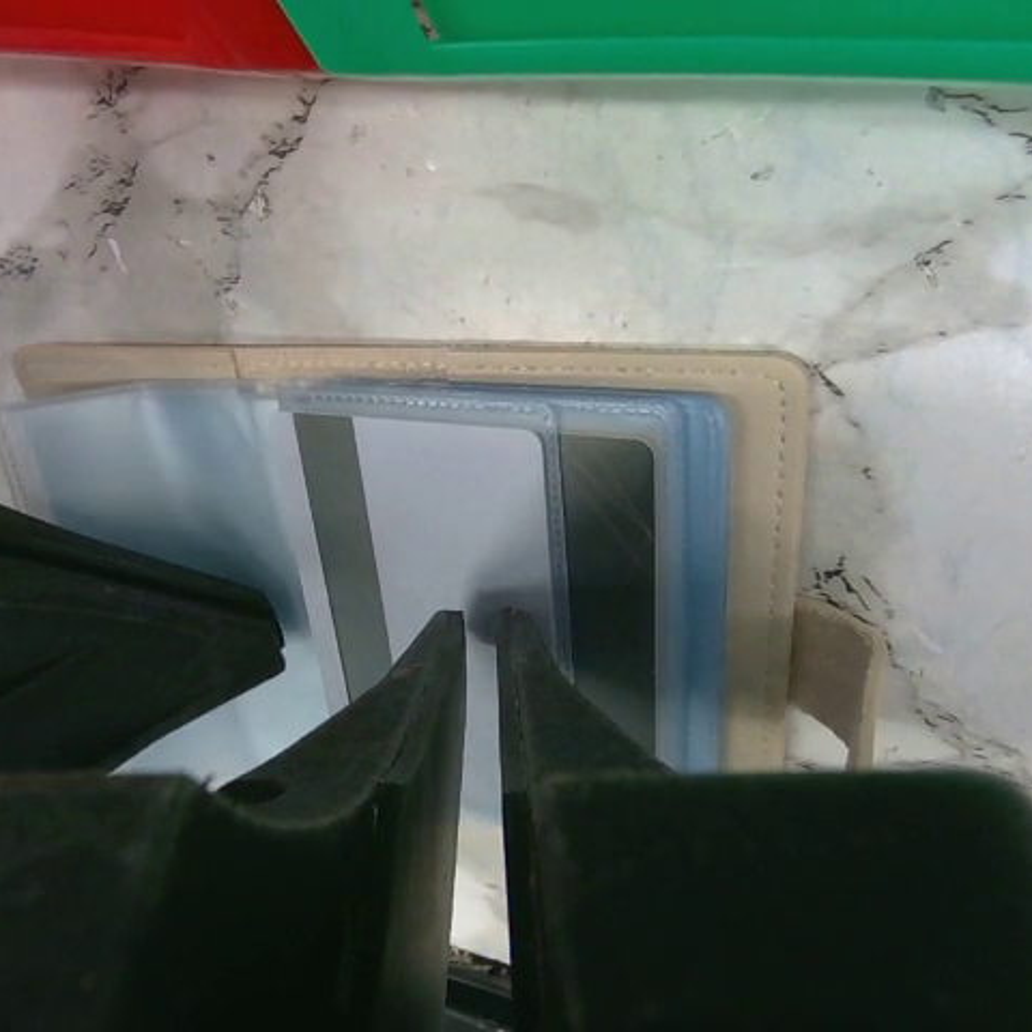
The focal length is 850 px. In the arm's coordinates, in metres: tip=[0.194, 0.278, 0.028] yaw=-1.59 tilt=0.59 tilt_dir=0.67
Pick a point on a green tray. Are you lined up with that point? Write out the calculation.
Green tray: pixel (1018, 41)
Where the gripper would land: (514, 592)
Gap right in the picture ≈ 0.064 m
Gap up in the picture ≈ 0.087 m
Picture right, in the arm's axes = (cos(yaw), sin(yaw)) = (cos(-1.59), sin(-1.59)) = (-0.019, -1.000)
Picture up, in the arm's axes = (-sin(yaw), cos(yaw)) = (1.000, -0.019)
Move = gap right × picture right + gap up × picture up = 0.064 × (-0.019, -1.000) + 0.087 × (1.000, -0.019) = (0.086, -0.066) m
Target = tip + move = (0.194, 0.278) + (0.086, -0.066) = (0.280, 0.212) m
Length of the move = √(0.086² + (-0.066)²) = 0.108 m
Lined up (within 0.02 m)? 0.108 ≥ 0.02, so no
